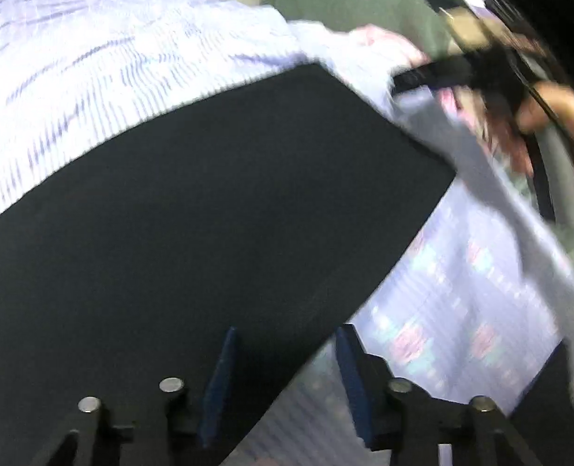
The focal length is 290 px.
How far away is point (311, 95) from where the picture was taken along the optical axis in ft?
0.737

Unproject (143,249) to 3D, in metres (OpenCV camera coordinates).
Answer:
(-0.074, 0.007, 0.135)

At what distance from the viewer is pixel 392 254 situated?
160 mm

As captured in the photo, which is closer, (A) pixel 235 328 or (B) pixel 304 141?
(A) pixel 235 328

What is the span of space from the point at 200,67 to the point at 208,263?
0.228 m

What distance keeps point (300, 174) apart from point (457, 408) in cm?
14.8

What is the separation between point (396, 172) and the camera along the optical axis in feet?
0.635

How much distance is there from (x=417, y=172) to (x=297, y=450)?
19.8 cm

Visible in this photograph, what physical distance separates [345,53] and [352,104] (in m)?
0.159

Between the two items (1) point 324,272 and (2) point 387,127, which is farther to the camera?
(2) point 387,127

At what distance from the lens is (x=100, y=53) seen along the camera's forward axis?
0.272 metres

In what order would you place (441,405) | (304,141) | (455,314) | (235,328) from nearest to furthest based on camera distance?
(441,405) → (235,328) → (455,314) → (304,141)

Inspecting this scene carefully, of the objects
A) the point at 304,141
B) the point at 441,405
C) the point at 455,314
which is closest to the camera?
the point at 441,405

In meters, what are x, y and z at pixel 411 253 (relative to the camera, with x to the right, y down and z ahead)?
(0.078, 0.012, 0.168)

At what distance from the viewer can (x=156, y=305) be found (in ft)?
0.400

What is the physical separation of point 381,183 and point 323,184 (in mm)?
43

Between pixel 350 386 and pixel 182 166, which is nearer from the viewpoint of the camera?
pixel 350 386

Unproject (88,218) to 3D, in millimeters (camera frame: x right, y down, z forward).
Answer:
(-114, -12, 138)

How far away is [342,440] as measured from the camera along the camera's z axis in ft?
0.341

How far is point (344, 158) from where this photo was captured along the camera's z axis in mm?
189

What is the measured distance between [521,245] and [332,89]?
0.222m

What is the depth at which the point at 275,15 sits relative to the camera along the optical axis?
1.257 ft

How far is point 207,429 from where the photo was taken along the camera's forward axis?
0.211 ft
